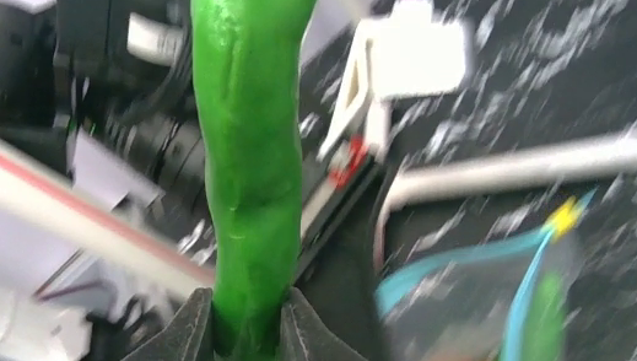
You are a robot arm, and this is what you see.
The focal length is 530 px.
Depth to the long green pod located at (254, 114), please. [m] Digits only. 0.098
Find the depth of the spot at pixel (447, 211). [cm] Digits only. 53.7
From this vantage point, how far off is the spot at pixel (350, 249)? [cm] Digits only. 24.4
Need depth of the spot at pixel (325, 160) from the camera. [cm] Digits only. 22.3
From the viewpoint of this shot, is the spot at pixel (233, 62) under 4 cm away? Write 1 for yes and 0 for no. 0
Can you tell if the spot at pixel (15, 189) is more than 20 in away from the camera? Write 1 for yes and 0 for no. 0
